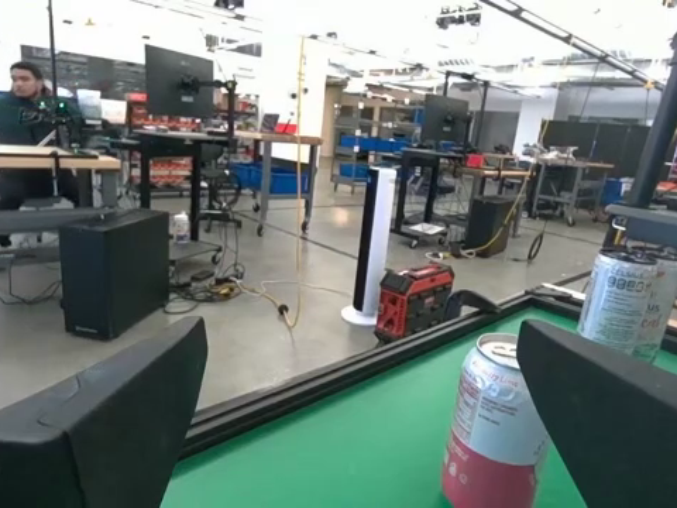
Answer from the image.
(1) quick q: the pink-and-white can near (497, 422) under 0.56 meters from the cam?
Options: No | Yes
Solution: Yes
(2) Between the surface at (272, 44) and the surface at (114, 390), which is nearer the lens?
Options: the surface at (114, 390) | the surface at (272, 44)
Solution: the surface at (114, 390)
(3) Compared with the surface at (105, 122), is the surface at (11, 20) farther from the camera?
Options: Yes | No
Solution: Yes
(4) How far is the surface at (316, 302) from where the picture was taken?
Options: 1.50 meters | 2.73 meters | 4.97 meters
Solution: 2.73 meters
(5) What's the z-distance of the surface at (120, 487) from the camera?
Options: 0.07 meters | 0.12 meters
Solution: 0.07 meters
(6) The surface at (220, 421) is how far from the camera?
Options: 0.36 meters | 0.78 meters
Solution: 0.36 meters
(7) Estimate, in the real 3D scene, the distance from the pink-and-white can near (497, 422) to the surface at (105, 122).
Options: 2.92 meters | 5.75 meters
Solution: 2.92 meters
